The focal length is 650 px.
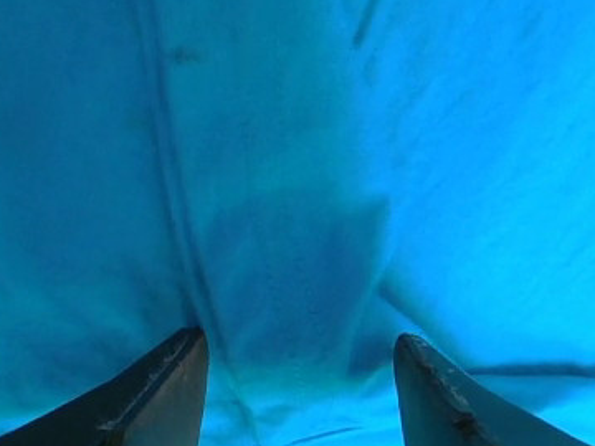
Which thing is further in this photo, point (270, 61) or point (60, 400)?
point (60, 400)

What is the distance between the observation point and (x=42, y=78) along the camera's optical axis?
111mm

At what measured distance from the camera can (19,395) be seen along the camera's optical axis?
14.4 cm

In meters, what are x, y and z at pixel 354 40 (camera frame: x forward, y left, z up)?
(0.127, -0.011, 0.035)

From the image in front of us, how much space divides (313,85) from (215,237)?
0.038 metres

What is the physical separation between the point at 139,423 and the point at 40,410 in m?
0.070

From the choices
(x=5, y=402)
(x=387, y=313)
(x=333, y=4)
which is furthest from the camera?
(x=387, y=313)

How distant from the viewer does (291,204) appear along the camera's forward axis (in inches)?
5.57

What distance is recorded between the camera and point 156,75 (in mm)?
118

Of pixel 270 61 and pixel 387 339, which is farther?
pixel 387 339

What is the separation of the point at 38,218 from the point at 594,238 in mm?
154

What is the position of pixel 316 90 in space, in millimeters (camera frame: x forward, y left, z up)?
(129, -4, 26)

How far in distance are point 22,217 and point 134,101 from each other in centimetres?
3.1

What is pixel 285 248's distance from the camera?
147 millimetres

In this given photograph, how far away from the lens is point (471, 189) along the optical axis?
0.162m

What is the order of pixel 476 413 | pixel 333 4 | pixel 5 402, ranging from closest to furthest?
pixel 476 413
pixel 333 4
pixel 5 402

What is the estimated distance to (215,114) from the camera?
125 mm

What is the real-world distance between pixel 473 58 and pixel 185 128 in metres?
0.064

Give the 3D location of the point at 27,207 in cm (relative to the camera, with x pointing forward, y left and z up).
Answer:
(12.3, 5.1, 0.3)

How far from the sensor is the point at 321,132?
0.134 m

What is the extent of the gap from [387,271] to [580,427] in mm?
144

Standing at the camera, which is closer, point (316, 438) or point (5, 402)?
point (5, 402)

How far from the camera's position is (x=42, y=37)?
0.108 metres
